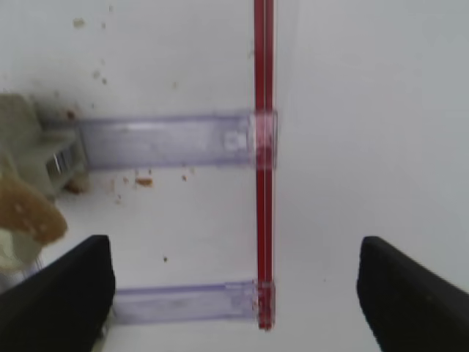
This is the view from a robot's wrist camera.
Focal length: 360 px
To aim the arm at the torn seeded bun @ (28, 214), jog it 0.09 metres to the left and 0.00 metres up.
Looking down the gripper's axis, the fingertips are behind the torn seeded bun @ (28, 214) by 0.03 metres.
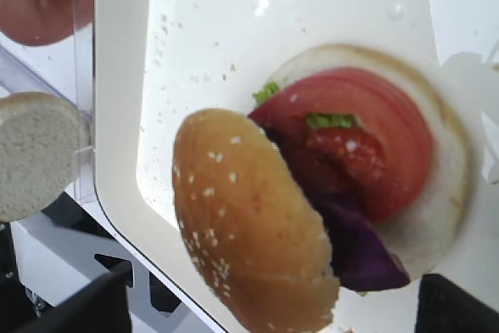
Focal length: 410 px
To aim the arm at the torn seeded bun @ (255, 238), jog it 0.00 metres to the left and 0.02 metres up.
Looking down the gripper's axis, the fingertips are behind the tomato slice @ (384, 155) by 0.03 metres.
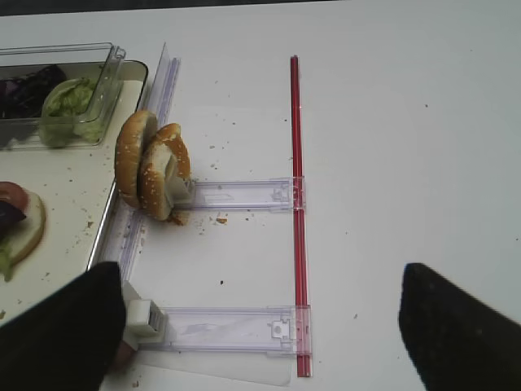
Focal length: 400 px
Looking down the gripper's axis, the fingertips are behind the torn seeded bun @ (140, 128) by 0.25 metres.
